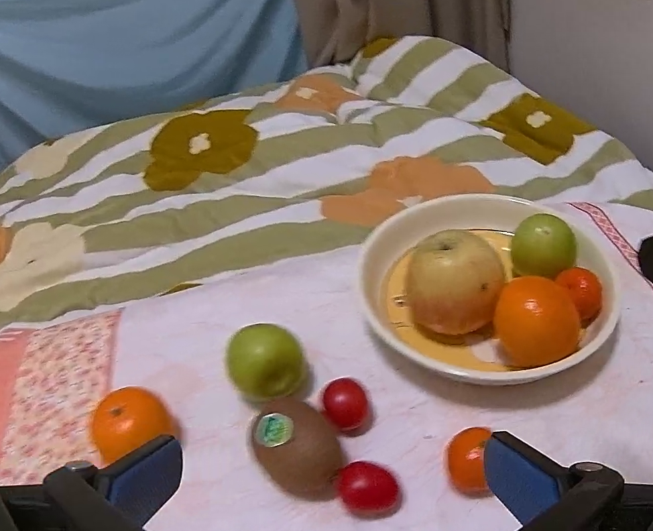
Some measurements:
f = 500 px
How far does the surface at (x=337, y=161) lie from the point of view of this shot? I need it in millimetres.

892 millimeters.

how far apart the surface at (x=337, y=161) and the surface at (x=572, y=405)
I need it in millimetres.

676 millimeters.

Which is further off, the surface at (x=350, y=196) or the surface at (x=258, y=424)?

The surface at (x=350, y=196).

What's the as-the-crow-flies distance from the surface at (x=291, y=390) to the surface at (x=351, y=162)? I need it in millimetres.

630 millimeters.

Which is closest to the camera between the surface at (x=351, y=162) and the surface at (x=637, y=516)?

The surface at (x=637, y=516).

